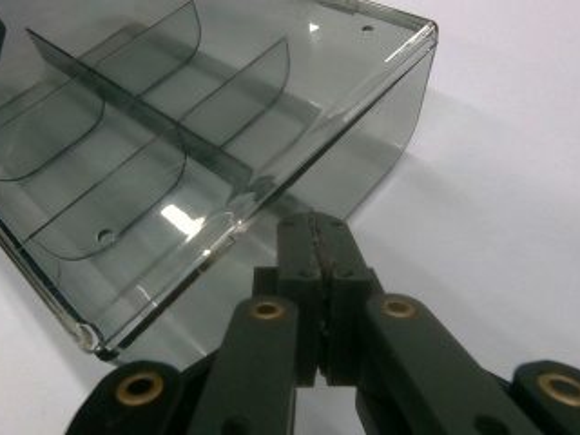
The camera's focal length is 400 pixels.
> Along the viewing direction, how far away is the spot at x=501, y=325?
Around 12 cm.
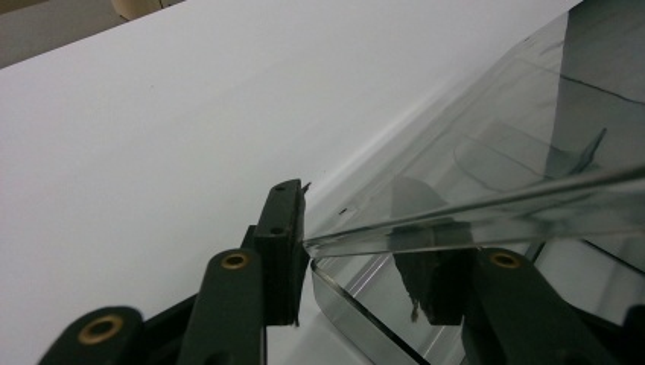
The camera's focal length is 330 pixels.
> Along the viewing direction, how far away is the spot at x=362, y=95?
Around 26 cm.
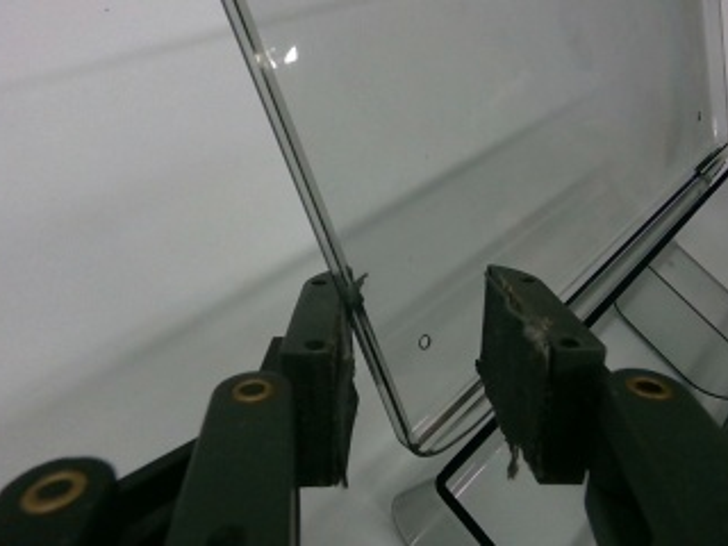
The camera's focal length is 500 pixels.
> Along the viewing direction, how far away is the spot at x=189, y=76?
Around 21 cm.
